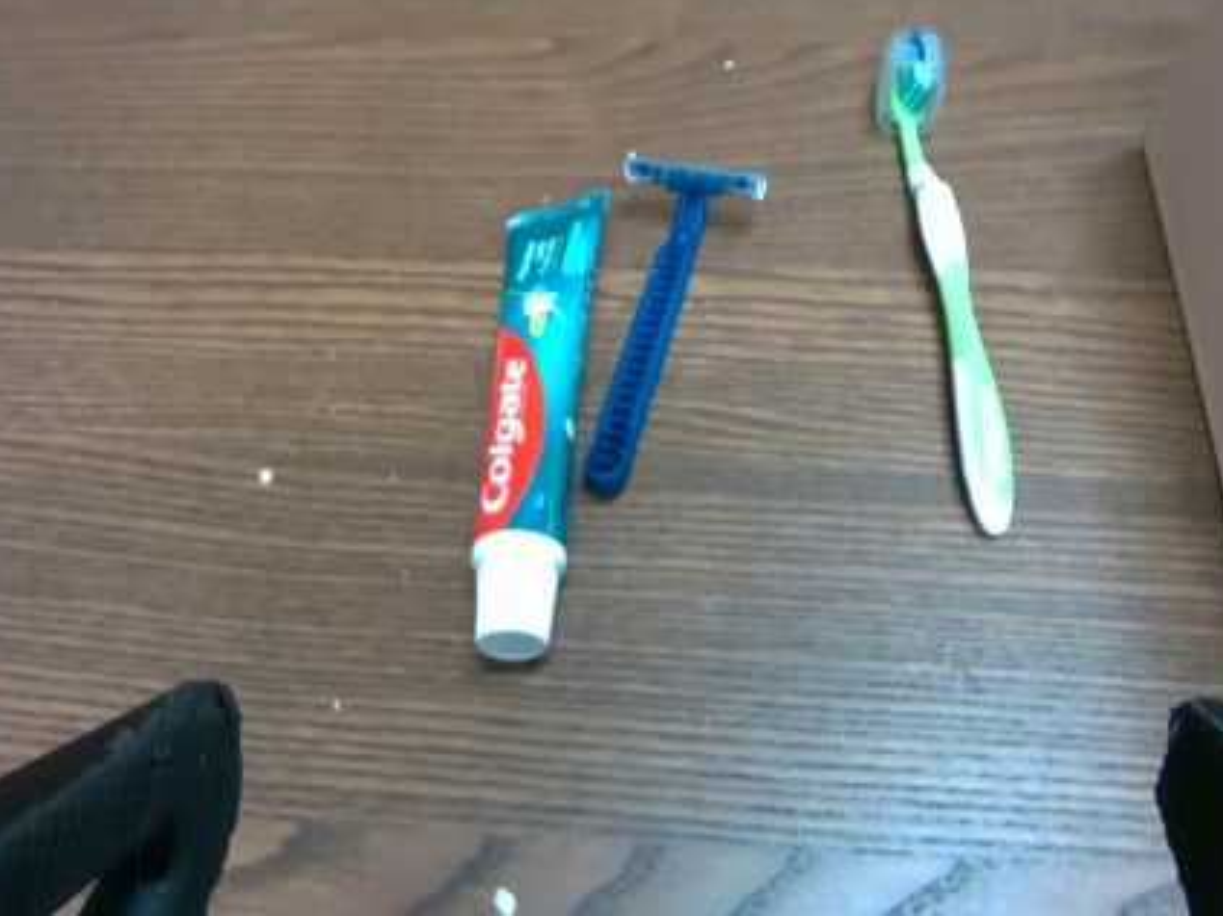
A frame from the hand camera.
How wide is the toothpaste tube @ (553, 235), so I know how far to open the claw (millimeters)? About 20 millimeters
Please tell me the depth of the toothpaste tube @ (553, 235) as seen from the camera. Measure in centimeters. About 26.9 centimeters
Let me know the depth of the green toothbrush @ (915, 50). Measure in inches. About 12.3 inches
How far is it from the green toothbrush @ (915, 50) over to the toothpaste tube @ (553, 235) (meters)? About 0.140 meters
